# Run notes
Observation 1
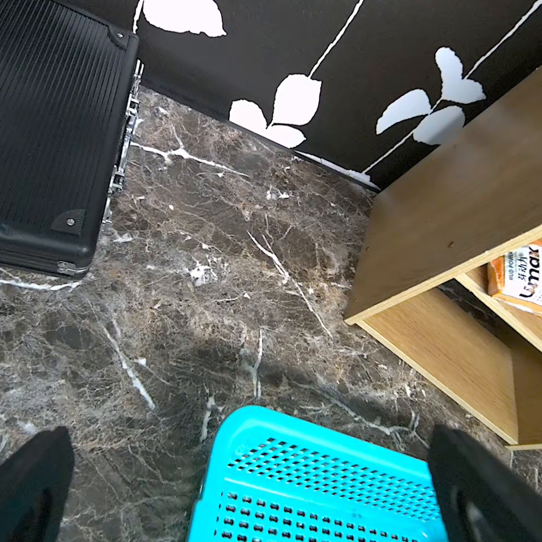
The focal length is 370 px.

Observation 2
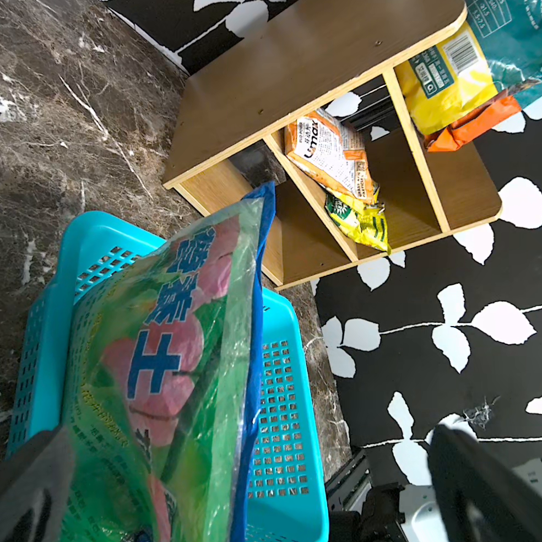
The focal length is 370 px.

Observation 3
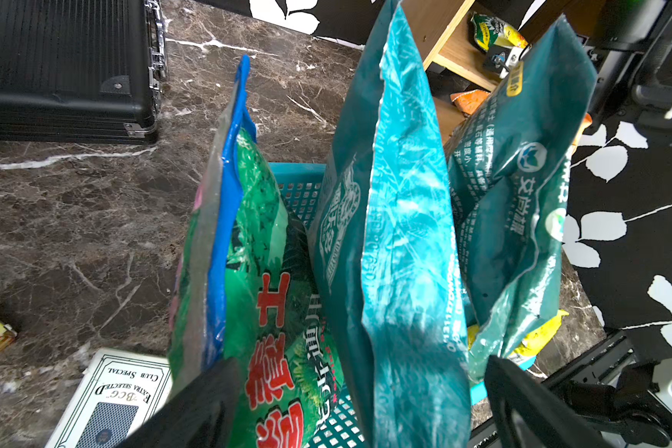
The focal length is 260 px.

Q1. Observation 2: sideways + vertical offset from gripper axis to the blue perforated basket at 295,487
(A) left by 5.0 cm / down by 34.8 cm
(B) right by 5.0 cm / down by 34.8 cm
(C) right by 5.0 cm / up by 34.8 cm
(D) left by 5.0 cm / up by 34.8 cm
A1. (B) right by 5.0 cm / down by 34.8 cm

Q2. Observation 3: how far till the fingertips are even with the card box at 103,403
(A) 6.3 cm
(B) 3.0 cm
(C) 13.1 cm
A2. (A) 6.3 cm

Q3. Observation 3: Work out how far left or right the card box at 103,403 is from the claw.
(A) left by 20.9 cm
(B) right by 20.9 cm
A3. (A) left by 20.9 cm

